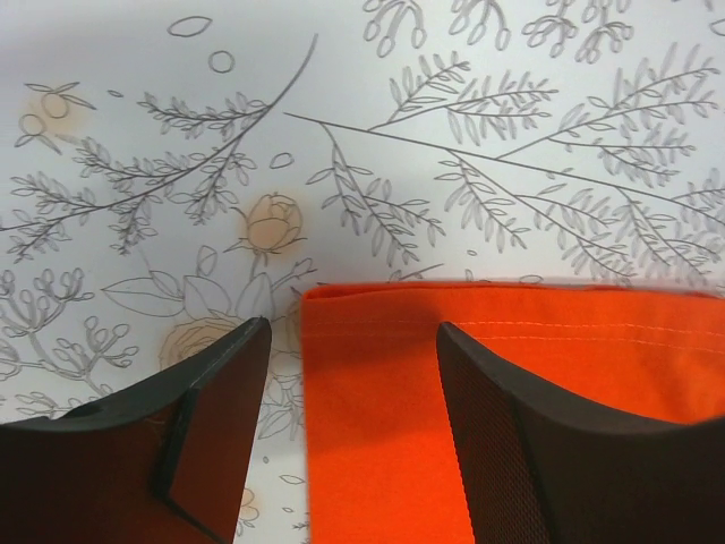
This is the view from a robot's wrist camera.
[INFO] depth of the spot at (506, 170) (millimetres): 137
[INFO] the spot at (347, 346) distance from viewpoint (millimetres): 154
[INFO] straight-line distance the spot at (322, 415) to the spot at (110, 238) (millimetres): 95
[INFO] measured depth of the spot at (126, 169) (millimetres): 129
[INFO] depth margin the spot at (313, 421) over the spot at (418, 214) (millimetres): 28
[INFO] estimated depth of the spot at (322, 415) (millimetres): 167
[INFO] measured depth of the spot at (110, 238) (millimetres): 137
